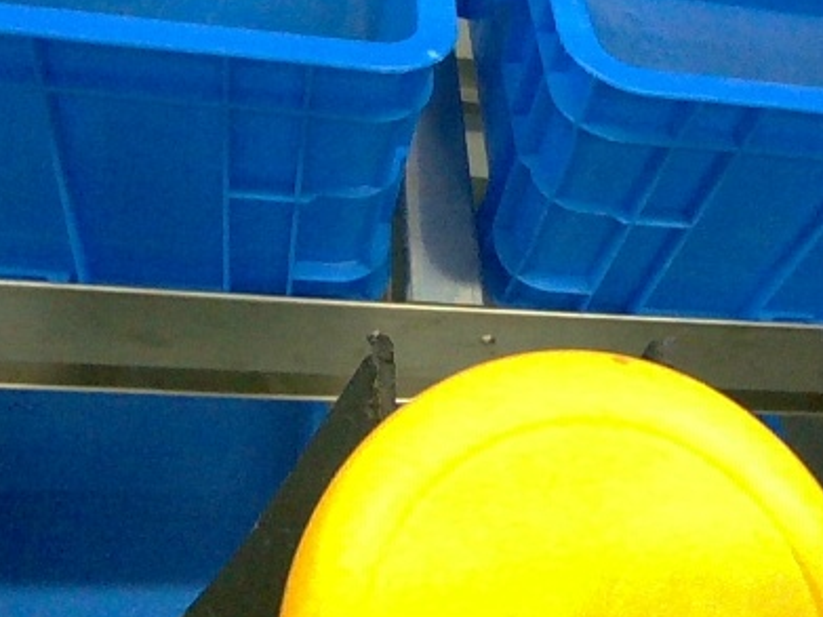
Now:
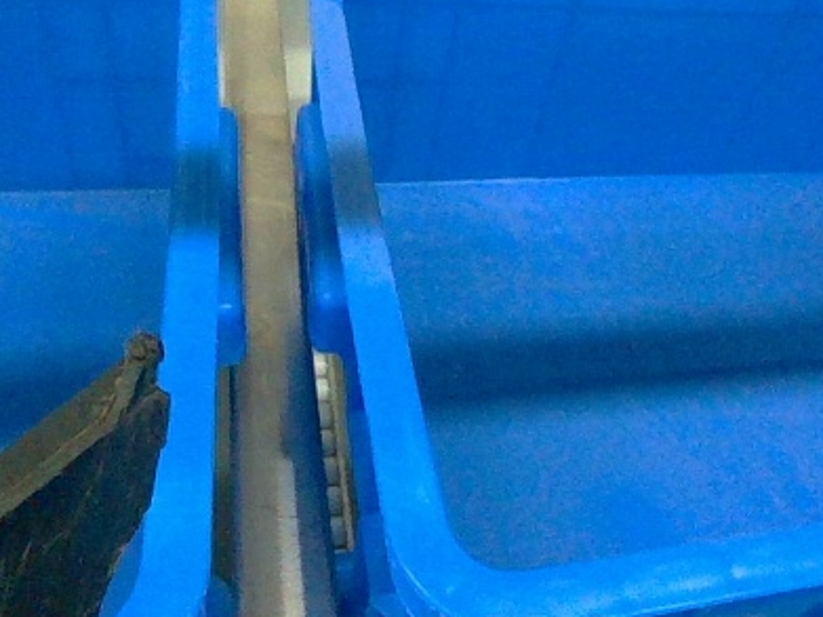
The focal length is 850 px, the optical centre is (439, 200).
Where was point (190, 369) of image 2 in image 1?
out of view
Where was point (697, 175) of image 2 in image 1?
[769, 11]
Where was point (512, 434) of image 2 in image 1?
hidden
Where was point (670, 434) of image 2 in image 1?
hidden
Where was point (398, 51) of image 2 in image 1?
out of view
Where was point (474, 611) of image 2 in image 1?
[615, 73]
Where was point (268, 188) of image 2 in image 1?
out of view
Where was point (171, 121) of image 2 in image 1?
out of view
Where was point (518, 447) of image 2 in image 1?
hidden
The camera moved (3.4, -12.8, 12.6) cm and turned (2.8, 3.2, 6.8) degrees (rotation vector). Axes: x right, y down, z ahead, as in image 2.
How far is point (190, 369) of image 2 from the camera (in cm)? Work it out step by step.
Same point in image 1: out of view, so can't triangulate
Depth by eye ≈ 22.9 cm
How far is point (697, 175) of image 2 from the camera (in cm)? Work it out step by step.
Same point in image 1: (769, 11)
Lens distortion: small
Without the rotation = (769, 11) rotated by (-2.8, -3.2, -6.8) degrees = (691, 23)
Disparity in y = 23 - 175 = -152 px
Pixels from centre = 23 - 200 = -177 px
Depth = (focal length * move down - pixels from centre * move ahead) / disparity = (850 * (-12.8) - (-177) * 12.6) / (-152) = (-10880 - (-2230.2)) / (-152) = -8649.8 / (-152) = 56.9 cm
